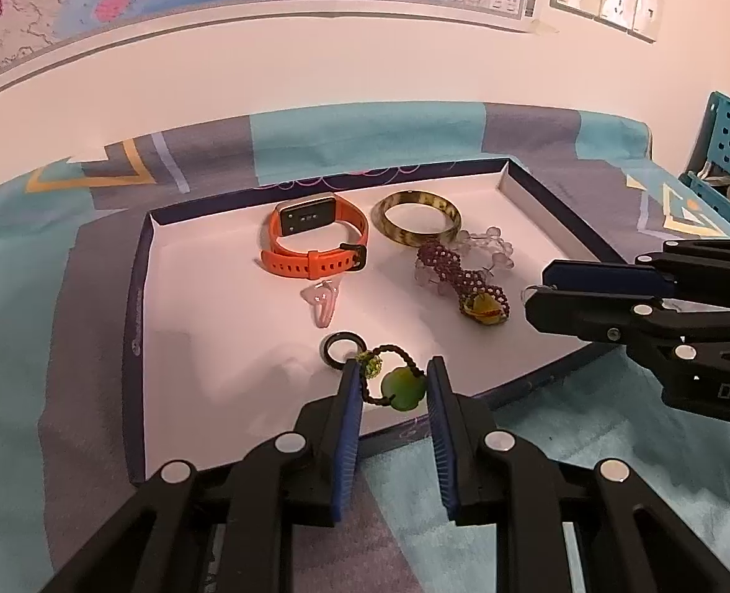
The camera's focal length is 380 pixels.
> What's the distance from my viewpoint to point [230, 58]? I need it in cm. Digits only.
27.4
> Camera-to-point [377, 72] range? I need it in cm. Digits only.
32.9
> camera to point [333, 123] distance pls
I need it in cm. Digits only.
33.5
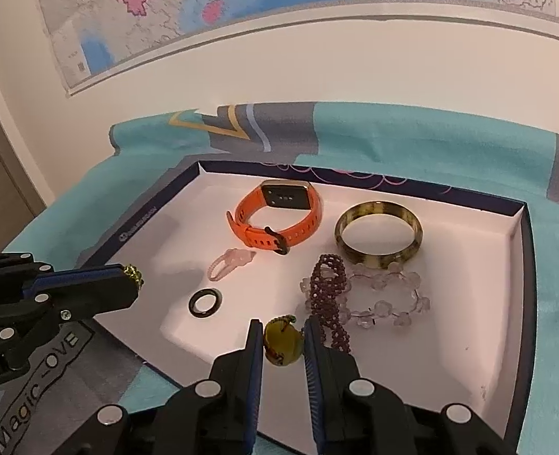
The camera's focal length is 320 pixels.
> What's the distance from my viewpoint to point [271, 134]? I need it in cm. Digits only.
37.7
> Camera-to-point [274, 78] range? I need it in cm. Digits only.
34.7
> camera to point [272, 293] distance pls
I need it in cm. Digits only.
20.1
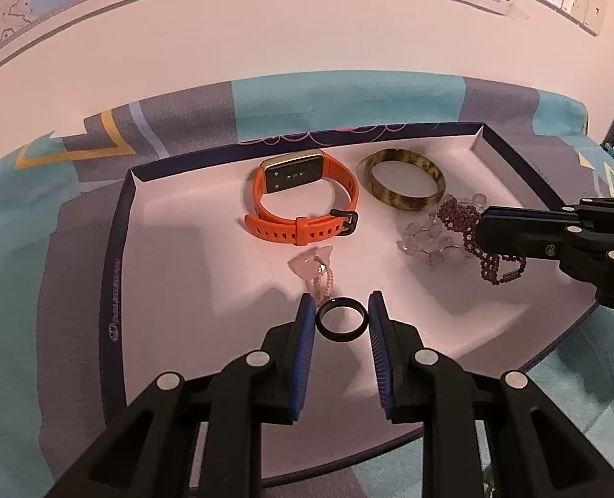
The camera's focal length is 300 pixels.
> What's the distance from my viewpoint to point [407, 363]? I need it in cm. Digits only.
7.8
> Camera-to-point [278, 212] range? I need it in cm. Digits only.
18.7
> camera to point [587, 300] distance pls
I need it in cm. Digits only.
14.4
